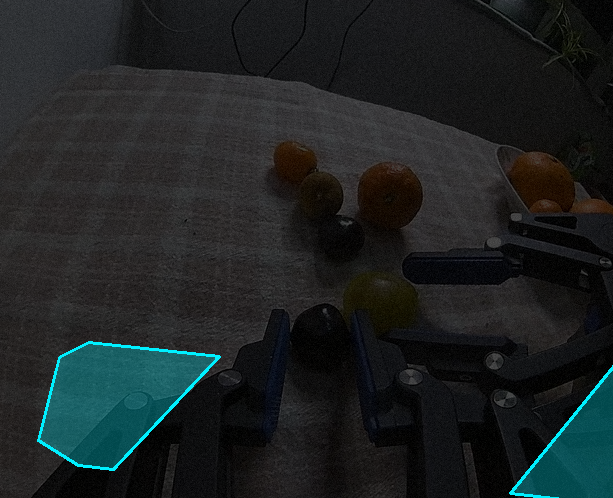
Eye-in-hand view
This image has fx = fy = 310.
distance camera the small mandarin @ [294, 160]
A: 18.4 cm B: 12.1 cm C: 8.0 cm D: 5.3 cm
A
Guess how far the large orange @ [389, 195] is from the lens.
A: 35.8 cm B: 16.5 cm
B
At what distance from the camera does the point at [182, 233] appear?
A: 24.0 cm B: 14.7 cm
B
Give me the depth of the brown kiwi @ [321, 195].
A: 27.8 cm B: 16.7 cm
B
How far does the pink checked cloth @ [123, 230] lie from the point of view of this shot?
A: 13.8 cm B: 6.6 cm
A
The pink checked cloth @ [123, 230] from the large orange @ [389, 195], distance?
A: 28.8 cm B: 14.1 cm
B
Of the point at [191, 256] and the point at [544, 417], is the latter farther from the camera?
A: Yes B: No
B
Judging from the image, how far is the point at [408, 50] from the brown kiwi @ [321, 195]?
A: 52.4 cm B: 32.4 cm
A
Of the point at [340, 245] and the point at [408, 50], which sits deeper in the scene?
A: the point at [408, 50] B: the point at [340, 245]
A
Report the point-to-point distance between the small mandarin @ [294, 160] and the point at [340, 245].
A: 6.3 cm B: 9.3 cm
A
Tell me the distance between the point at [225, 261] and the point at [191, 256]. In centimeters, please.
1.7 cm
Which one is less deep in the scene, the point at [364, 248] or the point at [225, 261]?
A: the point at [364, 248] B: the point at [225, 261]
B
